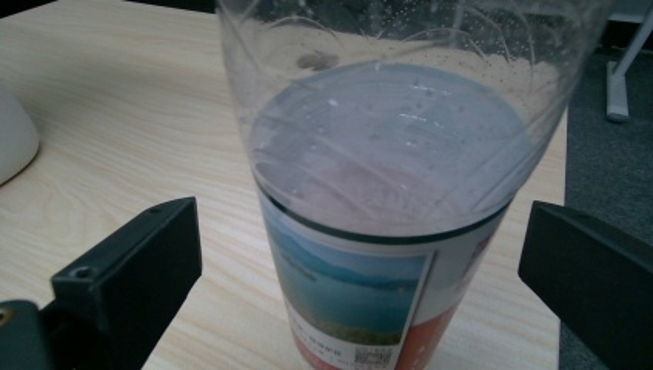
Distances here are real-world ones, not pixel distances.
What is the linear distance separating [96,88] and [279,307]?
1.079ft

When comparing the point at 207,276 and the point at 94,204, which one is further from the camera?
the point at 94,204

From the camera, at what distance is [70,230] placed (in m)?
0.223

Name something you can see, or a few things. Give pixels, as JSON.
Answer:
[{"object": "clear plastic bottle", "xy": [385, 191]}]

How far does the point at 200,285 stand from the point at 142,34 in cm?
41.1

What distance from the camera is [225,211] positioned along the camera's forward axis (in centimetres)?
22.7

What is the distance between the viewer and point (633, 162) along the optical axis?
1252 mm

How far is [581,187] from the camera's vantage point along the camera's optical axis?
1.183 metres

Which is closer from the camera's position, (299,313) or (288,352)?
(299,313)

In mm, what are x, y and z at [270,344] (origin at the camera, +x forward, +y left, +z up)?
(167, 28, -80)

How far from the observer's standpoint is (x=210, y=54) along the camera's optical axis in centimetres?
39.8

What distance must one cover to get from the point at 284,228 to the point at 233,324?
0.137 metres

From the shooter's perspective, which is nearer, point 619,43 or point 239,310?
point 239,310

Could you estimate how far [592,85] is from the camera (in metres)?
1.632

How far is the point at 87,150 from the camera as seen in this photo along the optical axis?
28.2 cm

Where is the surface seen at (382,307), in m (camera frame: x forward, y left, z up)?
(0.073, -0.012, -0.027)

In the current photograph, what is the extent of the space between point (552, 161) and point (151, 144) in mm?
317

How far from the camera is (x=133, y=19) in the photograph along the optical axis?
1.634 ft
